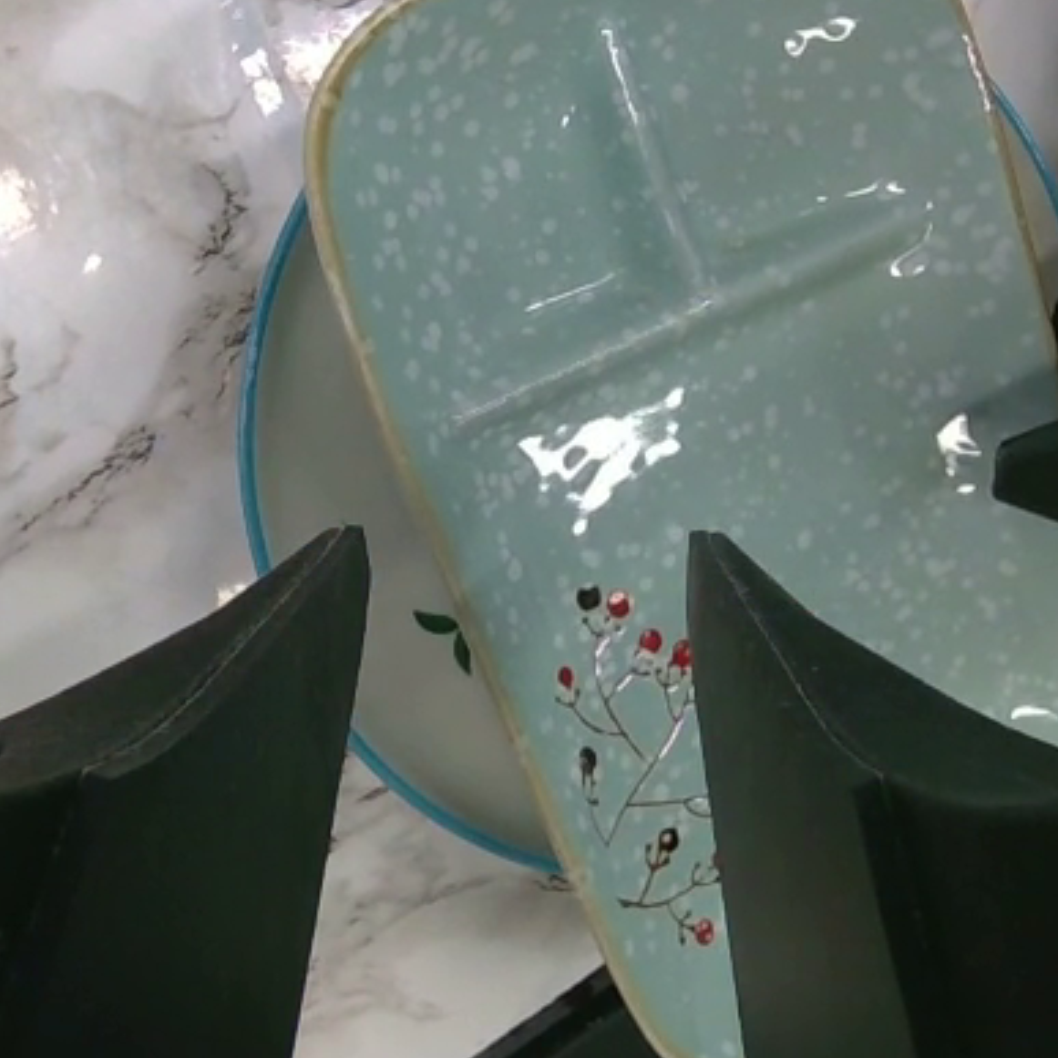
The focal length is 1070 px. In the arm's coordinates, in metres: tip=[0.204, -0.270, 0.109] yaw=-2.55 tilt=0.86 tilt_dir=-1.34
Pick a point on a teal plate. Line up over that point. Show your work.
Teal plate: pixel (668, 233)
Where the gripper would land: (458, 522)
Offset right in the image ≈ 0.046 m
Offset up in the image ≈ 0.050 m
Image right, in the arm's axes = (cos(yaw), sin(yaw)) = (cos(-2.55), sin(-2.55)) = (-0.830, -0.558)
Image up, in the arm's axes = (-sin(yaw), cos(yaw)) = (0.558, -0.830)
Move = offset right × image right + offset up × image up = 0.046 × (-0.830, -0.558) + 0.050 × (0.558, -0.830) = (-0.010, -0.067) m
New position = tip + move = (0.204, -0.270) + (-0.010, -0.067) = (0.194, -0.337) m
Distance to move = √((-0.010)² + (-0.067)²) = 0.068 m
Lined up already (within 0.02 m)? 0.068 ≥ 0.02, so no
